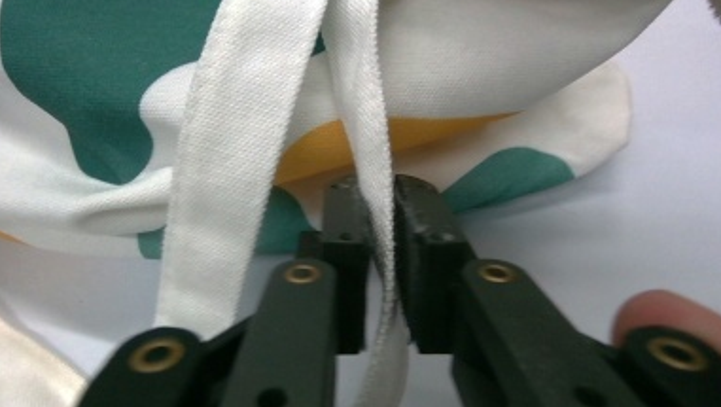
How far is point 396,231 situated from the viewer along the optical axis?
9.5 cm

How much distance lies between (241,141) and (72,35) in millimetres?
87

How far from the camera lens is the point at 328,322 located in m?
0.061

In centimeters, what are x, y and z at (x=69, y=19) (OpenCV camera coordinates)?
(-8.9, -5.6, 12.1)

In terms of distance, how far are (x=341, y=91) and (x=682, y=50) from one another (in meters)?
0.211

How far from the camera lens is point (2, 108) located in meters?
0.145

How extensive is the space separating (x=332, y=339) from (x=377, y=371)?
37 mm

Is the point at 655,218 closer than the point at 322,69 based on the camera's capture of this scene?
No

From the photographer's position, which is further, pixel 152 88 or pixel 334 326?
pixel 152 88

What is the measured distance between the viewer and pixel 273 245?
149 millimetres

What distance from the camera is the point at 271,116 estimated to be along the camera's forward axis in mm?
77

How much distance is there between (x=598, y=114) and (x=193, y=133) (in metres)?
0.149

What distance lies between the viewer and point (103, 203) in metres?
0.126

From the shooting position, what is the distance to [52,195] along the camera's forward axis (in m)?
0.131

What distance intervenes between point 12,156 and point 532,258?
188 mm

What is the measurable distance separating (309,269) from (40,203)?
11.1 centimetres

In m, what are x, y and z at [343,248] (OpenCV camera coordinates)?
(-0.003, 0.008, 0.077)

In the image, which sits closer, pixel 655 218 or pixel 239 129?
pixel 239 129

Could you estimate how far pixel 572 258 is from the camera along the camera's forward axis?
14.7 centimetres

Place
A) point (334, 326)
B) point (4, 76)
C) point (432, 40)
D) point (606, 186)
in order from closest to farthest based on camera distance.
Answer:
point (334, 326) → point (432, 40) → point (4, 76) → point (606, 186)

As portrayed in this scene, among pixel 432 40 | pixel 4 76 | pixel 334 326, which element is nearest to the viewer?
pixel 334 326

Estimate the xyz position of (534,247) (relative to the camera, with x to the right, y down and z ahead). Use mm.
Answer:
(64, 16, 152)

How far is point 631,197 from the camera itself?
0.158 meters
